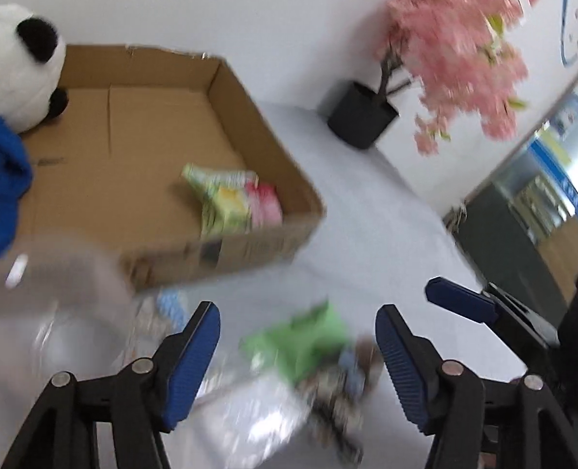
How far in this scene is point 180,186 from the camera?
0.990 feet

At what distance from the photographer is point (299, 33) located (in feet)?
1.39

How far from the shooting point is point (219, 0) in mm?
318

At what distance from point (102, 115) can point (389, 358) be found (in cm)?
39.7

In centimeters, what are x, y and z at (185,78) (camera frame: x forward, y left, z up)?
(39.7, 16.2, 24.1)

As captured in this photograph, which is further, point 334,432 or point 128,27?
point 128,27

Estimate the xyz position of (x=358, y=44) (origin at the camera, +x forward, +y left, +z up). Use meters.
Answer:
(0.487, -0.135, 0.372)

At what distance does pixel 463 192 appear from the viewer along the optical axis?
1.80m

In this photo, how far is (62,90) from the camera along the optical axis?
23.1 cm

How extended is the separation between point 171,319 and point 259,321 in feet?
0.27

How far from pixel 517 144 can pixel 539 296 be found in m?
1.14

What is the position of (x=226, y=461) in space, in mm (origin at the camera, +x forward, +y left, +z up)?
(155, 43, -153)

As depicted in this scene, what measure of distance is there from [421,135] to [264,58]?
0.46 metres

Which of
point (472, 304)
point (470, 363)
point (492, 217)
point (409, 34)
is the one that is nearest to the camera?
point (472, 304)

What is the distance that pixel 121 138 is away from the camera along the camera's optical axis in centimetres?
29.9

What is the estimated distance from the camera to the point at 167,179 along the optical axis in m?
0.30

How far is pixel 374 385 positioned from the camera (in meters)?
0.26

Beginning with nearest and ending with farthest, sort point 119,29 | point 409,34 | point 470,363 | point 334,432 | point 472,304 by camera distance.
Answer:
point 472,304, point 334,432, point 119,29, point 470,363, point 409,34

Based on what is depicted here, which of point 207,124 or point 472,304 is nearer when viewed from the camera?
point 472,304

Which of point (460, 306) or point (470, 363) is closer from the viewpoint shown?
point (460, 306)

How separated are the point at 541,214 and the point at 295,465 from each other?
2280 millimetres

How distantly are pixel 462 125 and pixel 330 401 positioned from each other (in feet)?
3.77

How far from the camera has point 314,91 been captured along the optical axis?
55.9 cm
